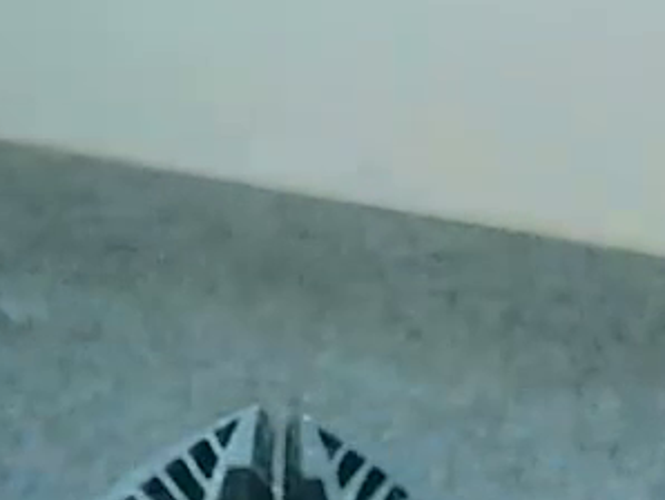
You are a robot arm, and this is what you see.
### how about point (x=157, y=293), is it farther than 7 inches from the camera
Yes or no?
yes

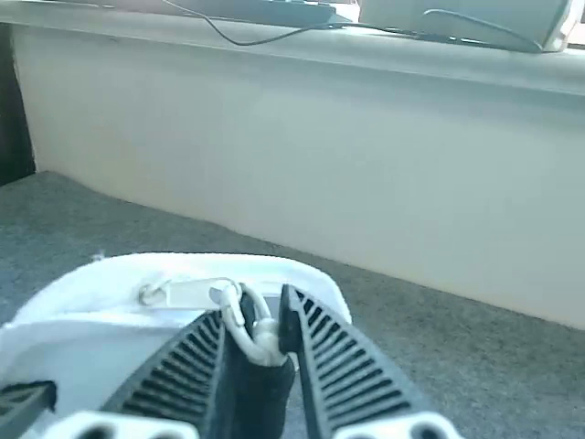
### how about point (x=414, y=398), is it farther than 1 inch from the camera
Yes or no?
yes

